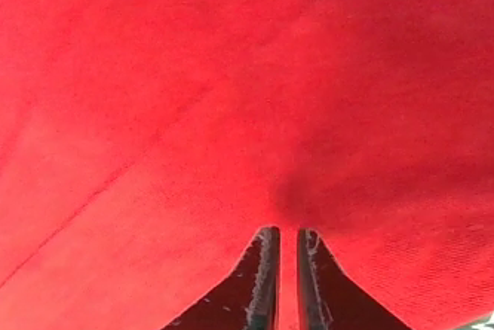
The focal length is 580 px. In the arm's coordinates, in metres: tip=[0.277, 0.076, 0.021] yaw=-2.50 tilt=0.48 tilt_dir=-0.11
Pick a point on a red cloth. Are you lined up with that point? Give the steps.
Red cloth: pixel (120, 39)
Going straight down, the gripper lands at: (299, 223)
Gap right in the picture ≈ -0.046 m
Gap up in the picture ≈ 0.047 m
Picture right, in the arm's axes = (cos(yaw), sin(yaw)) = (cos(-2.50), sin(-2.50)) = (-0.801, -0.598)
Picture up, in the arm's axes = (-sin(yaw), cos(yaw)) = (0.598, -0.801)
Move = gap right · picture right + gap up · picture up = -0.046 · (-0.801, -0.598) + 0.047 · (0.598, -0.801) = (0.065, -0.010) m
New position = tip + move = (0.277, 0.076) + (0.065, -0.010) = (0.342, 0.066) m
Length of the move = √(0.065² + (-0.010)²) = 0.066 m
Lined up (within 0.02 m)? 0.066 ≥ 0.02, so no
